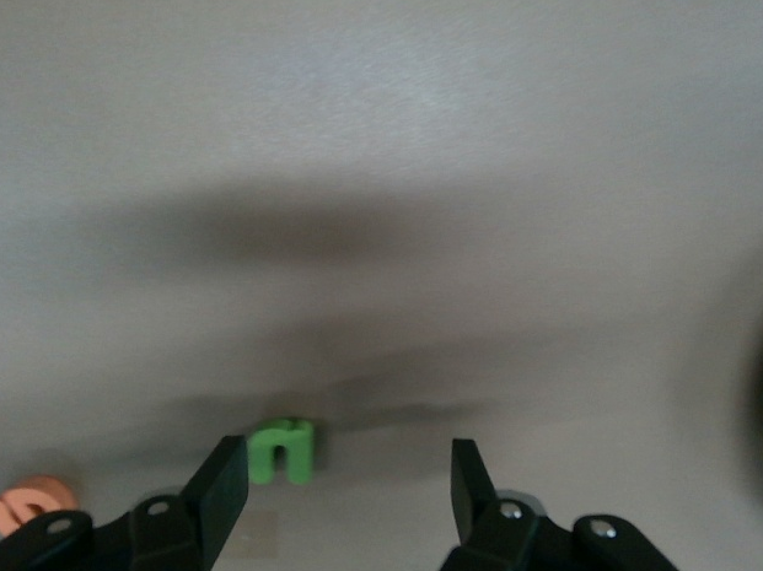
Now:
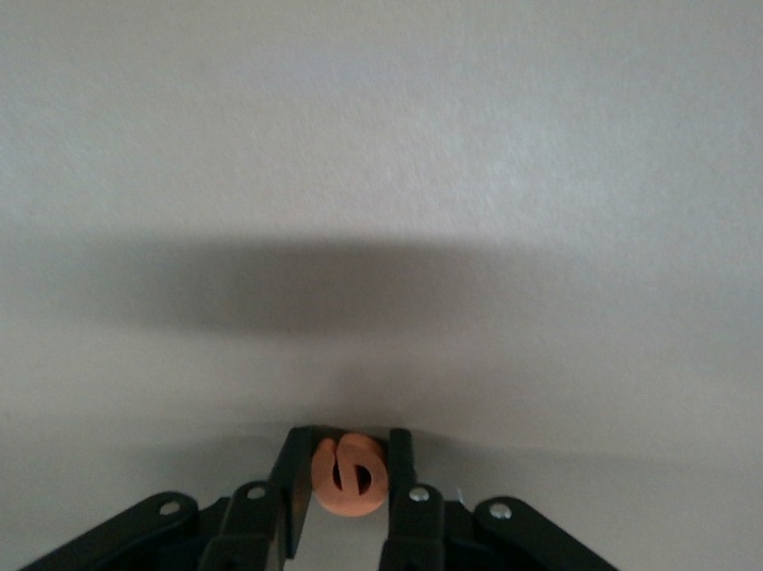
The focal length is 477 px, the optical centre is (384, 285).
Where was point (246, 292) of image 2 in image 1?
out of view
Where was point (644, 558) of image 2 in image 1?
[306, 508]
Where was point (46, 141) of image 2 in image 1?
out of view
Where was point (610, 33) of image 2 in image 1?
[92, 105]
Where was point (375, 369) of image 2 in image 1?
[25, 434]
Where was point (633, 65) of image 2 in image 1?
[124, 127]
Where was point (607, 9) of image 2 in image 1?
[80, 84]
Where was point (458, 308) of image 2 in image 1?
[71, 367]
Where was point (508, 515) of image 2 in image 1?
on the gripper
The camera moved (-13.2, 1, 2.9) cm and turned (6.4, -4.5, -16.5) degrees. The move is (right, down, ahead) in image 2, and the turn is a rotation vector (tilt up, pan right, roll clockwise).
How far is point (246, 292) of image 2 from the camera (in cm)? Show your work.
Match in image 1: out of view, so can't triangulate
Depth: about 15.5 cm
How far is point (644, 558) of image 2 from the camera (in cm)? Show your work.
Match in image 1: (306, 508)
Lens distortion: small
Corrected for the turn = (306, 508) rotated by (-6.4, 4.5, 16.5) degrees = (270, 544)
Shift in x = 270 - 644 = -374 px
Pixels from centre = 270 - 384 = -114 px
Depth = (focal length * move right - pixels from centre * move ahead) / shift = (477 * (-13.2) - (-114) * 2.9) / (-374) = (-6296.4 - (-330.6)) / (-374) = -5965.8 / (-374) = 16.0 cm
